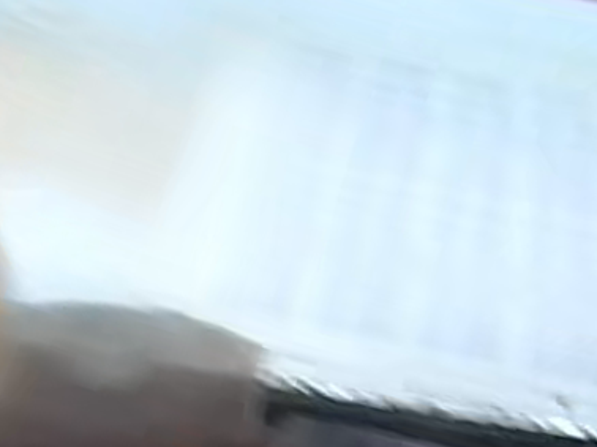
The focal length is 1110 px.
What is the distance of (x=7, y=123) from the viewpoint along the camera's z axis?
1.641 ft

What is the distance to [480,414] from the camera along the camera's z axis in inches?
16.94

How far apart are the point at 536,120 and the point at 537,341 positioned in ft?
0.503

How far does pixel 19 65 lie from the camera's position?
0.540 meters

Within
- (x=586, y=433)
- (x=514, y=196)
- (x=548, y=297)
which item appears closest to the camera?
(x=586, y=433)

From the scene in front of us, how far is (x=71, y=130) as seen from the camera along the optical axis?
20.06 inches

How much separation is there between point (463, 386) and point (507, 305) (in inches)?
2.05

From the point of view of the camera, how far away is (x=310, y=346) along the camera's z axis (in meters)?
0.435

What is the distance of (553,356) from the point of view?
45.4 cm

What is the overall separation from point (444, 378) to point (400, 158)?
136 millimetres

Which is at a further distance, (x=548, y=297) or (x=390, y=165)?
(x=390, y=165)

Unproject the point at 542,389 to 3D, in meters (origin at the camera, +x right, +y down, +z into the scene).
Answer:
(0.095, 0.065, 0.441)

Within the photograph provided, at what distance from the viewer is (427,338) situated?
45.3 centimetres

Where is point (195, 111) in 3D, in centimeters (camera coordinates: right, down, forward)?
(-5.0, -5.4, 53.7)

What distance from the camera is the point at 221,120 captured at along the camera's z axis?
0.535 metres

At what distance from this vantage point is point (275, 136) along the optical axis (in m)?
0.533

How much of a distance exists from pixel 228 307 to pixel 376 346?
0.061 metres

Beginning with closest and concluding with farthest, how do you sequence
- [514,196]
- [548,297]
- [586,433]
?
[586,433], [548,297], [514,196]

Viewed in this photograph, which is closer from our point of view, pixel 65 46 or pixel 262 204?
pixel 262 204

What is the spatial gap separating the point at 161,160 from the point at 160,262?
0.069 meters

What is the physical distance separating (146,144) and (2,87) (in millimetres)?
75

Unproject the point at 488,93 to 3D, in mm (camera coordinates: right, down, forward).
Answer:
(99, -68, 584)

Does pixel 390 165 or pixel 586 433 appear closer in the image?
pixel 586 433
